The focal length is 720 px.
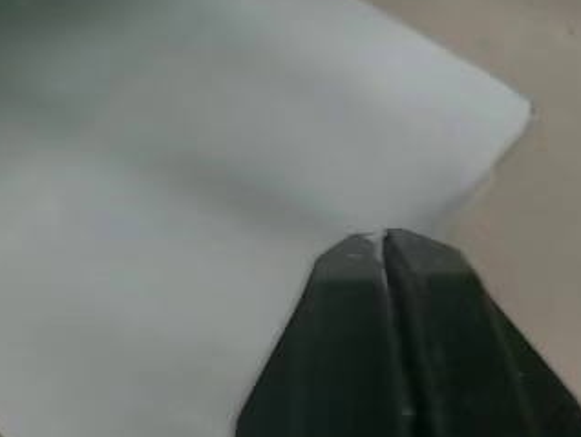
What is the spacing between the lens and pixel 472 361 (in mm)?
64

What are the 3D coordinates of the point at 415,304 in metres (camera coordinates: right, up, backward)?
(0.012, -0.008, -0.071)

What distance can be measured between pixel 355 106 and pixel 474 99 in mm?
35

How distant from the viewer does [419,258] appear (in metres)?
0.078

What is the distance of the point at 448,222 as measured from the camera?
0.180m

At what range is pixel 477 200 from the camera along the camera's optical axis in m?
0.184

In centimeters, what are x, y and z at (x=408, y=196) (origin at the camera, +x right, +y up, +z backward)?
(3.0, 0.6, -18.3)

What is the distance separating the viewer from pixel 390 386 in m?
0.063

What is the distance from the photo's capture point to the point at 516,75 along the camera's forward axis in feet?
0.689

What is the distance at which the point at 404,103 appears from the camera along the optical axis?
0.202 m

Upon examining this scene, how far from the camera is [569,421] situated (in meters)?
0.061

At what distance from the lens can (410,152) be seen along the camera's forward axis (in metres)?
0.192

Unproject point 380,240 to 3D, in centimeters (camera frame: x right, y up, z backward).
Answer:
(1.1, -0.3, -8.7)
